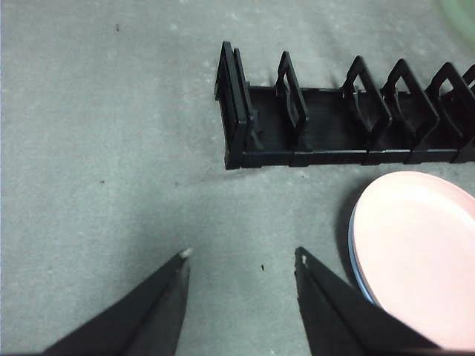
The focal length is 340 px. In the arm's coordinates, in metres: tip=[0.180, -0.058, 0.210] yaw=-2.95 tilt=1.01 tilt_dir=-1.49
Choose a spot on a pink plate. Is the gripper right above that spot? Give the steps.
Pink plate: at (423, 245)
Spot straight below the gripper: (202, 353)
Offset right in the picture ≈ 0.228 m
Offset up in the picture ≈ 0.109 m
Picture right, in the arm's axes = (cos(yaw), sin(yaw)) = (cos(-2.95), sin(-2.95)) = (-0.982, -0.190)
Picture up, in the arm's axes = (-sin(yaw), cos(yaw)) = (0.190, -0.982)
Move = offset right × picture right + offset up × picture up = 0.228 × (-0.982, -0.190) + 0.109 × (0.190, -0.982) = (-0.203, -0.150) m
New position = tip + move = (0.180, -0.058) + (-0.203, -0.150) = (-0.023, -0.208) m
Length of the move = √((-0.203)² + (-0.150)²) = 0.252 m
Lined up (within 0.02 m)? 0.252 ≥ 0.02, so no
